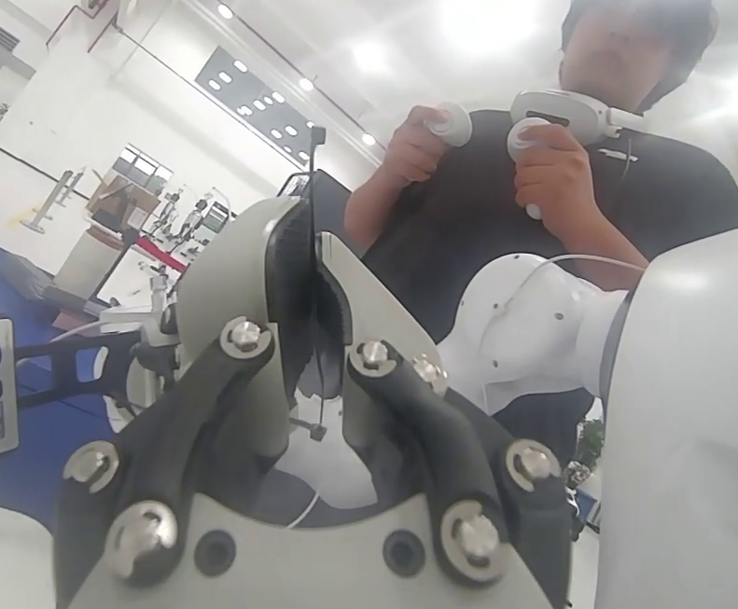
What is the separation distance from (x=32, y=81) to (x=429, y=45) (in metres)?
5.795

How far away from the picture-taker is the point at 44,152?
587.0cm

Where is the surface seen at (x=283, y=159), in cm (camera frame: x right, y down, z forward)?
(-142.9, -243.7, 721.4)

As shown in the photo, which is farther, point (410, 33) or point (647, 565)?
point (410, 33)

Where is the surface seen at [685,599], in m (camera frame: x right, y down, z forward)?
(0.162, 0.151, 0.252)

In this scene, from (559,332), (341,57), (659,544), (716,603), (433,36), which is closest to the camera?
(716,603)

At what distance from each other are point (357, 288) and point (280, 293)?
2.0 centimetres

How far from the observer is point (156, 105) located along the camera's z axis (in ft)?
21.577

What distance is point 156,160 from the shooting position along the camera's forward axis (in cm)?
656.7

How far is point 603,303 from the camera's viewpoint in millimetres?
385

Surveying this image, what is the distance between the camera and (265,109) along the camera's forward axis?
6987 mm

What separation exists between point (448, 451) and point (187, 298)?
0.225 ft

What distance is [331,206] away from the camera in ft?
6.708

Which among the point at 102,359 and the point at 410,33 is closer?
the point at 102,359

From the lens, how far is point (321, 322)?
0.405 ft

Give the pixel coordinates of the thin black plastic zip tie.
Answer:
(313, 171)

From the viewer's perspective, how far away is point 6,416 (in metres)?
0.190
